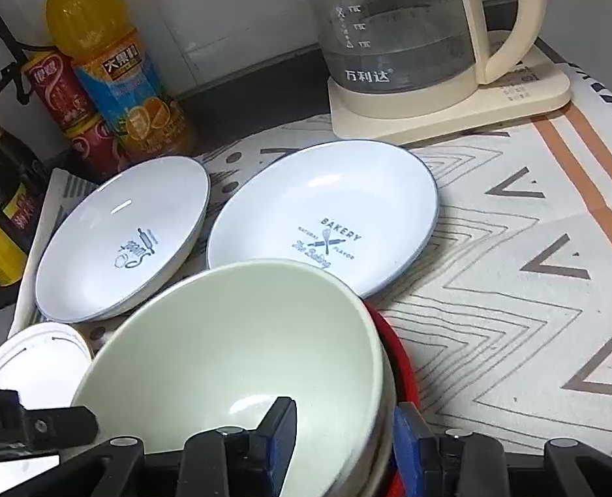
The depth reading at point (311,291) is 0.199 m.
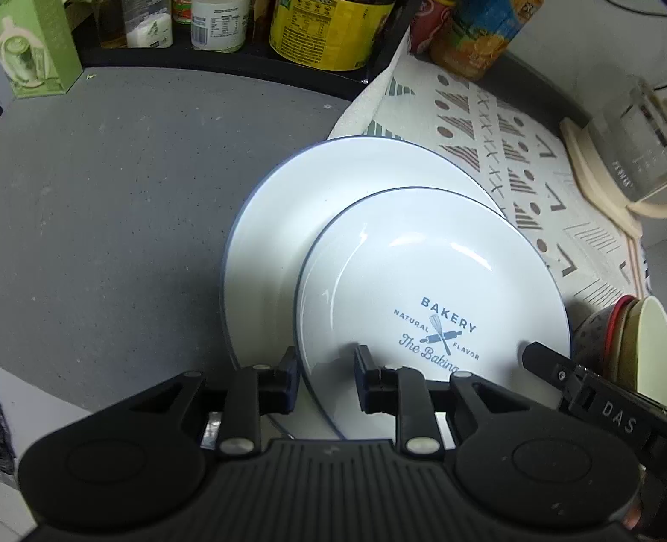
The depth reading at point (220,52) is 0.224 m.
